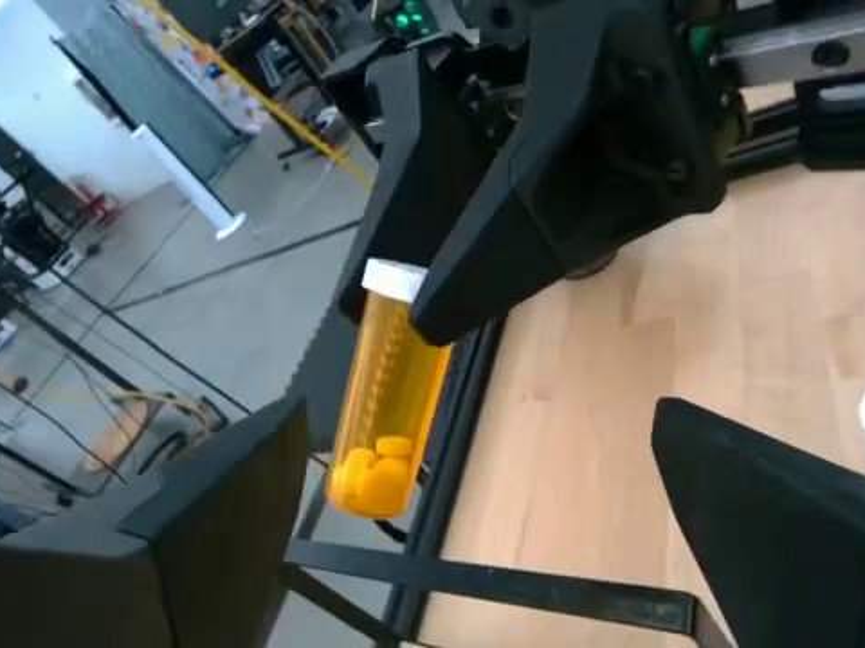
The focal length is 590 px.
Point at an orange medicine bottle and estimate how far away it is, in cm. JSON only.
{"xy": [384, 405], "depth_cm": 13.7}
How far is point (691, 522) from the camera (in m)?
0.10
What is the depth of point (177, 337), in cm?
340.3
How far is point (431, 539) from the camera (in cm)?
42.2
